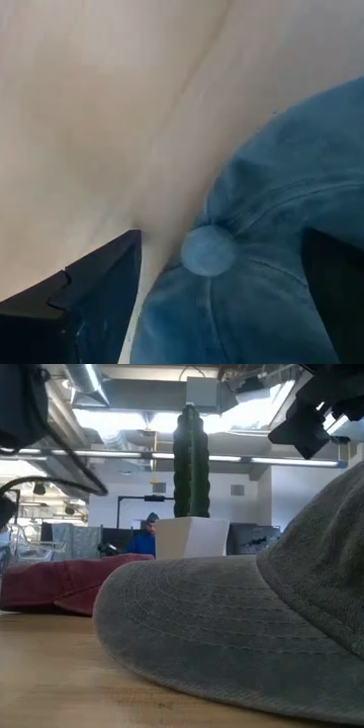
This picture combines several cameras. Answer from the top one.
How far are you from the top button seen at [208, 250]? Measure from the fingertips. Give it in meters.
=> 0.018 m
